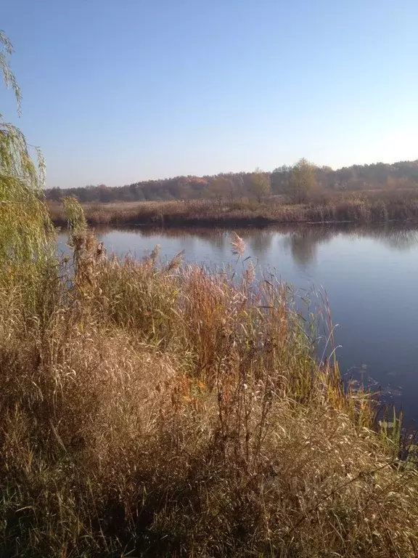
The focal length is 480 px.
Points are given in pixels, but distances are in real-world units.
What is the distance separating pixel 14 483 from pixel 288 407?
2.21 metres

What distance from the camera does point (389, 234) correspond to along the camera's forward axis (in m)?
19.7

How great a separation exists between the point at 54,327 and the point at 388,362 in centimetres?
475

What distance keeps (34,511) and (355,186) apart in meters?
52.9

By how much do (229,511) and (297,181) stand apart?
35.1 m

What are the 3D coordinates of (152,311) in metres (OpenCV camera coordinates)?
(-0.70, 0.39, 5.83)

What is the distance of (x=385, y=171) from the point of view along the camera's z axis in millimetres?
58781

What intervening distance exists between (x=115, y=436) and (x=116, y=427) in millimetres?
105

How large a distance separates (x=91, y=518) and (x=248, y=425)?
3.22ft

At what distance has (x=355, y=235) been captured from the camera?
2012 cm

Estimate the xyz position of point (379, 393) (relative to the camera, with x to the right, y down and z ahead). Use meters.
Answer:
(2.00, 1.34, 5.59)

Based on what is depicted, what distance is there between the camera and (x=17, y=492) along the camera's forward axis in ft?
8.19

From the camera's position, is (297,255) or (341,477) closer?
(341,477)

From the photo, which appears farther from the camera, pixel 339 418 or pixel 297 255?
pixel 297 255

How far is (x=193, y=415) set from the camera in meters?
3.26

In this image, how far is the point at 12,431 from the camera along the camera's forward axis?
289cm

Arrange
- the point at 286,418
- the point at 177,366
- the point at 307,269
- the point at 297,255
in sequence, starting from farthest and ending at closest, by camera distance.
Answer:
the point at 297,255 → the point at 307,269 → the point at 177,366 → the point at 286,418

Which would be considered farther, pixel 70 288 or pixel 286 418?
pixel 70 288

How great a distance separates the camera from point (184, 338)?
18.0 ft

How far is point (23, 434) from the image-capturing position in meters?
2.89

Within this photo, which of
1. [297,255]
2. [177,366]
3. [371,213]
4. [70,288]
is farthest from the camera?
[371,213]

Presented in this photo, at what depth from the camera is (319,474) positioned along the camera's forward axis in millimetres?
2506

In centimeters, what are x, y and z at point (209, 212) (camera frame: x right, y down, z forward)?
(2, -378, 2714)
